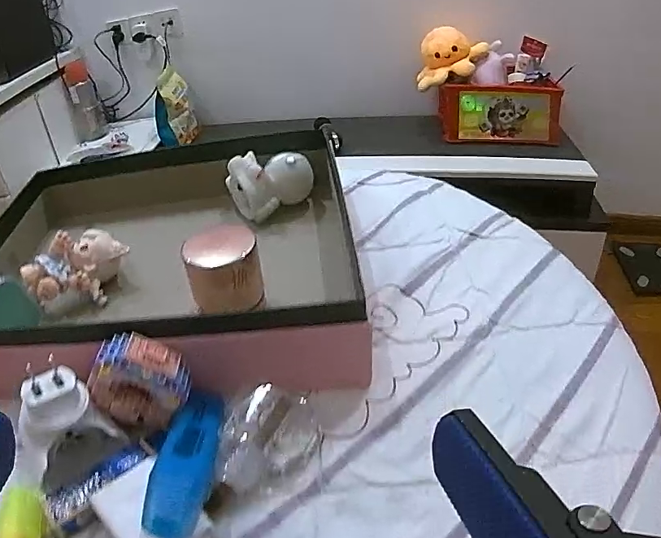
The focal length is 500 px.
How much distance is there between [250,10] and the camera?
1.280 m

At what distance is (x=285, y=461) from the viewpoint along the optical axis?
23.3cm

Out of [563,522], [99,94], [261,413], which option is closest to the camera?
[563,522]

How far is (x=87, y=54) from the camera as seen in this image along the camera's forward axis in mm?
1352

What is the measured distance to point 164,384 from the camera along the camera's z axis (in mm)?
228

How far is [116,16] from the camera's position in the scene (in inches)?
50.71

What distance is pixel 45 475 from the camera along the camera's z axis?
0.200 m

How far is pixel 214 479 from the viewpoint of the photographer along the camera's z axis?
0.686 ft

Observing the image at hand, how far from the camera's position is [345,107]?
4.719ft

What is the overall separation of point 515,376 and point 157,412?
0.195 meters

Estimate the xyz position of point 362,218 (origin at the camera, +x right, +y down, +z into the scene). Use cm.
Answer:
(2.6, -4.0, 40.6)

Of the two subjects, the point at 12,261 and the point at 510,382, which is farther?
the point at 12,261

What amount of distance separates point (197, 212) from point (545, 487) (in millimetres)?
393

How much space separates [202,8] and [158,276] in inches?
47.69

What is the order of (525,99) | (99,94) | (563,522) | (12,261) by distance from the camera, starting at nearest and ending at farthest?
(563,522)
(12,261)
(525,99)
(99,94)

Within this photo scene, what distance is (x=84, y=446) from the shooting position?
21.8 centimetres

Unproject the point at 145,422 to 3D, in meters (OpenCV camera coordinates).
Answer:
(-0.093, 0.081, 0.239)

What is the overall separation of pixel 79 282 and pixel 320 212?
20.0 centimetres

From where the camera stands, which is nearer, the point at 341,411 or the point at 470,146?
the point at 341,411

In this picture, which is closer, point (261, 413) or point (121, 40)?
point (261, 413)

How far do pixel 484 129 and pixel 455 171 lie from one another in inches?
7.80

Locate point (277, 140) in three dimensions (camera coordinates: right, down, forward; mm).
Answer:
(-44, -112, 426)

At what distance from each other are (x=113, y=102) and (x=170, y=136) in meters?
0.317
